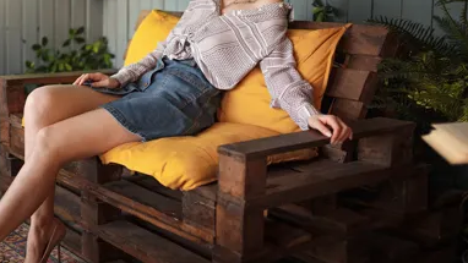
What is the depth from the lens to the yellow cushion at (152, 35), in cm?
289.3
